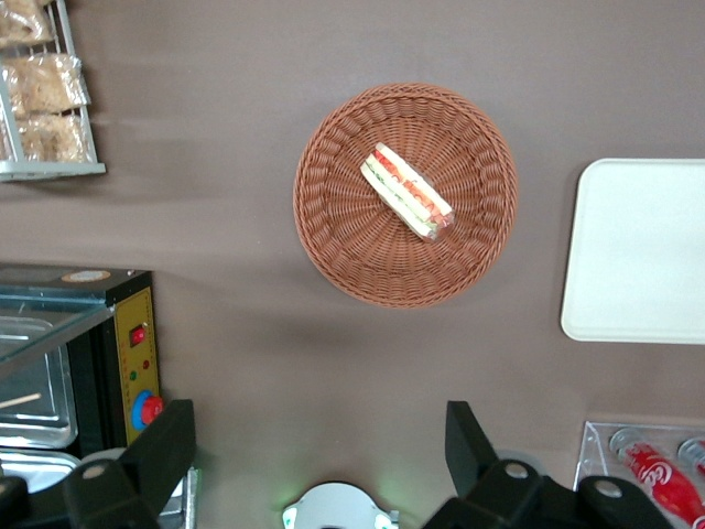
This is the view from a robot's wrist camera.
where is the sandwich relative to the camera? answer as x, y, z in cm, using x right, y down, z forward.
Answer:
(6.4, -9.4, 51.3)
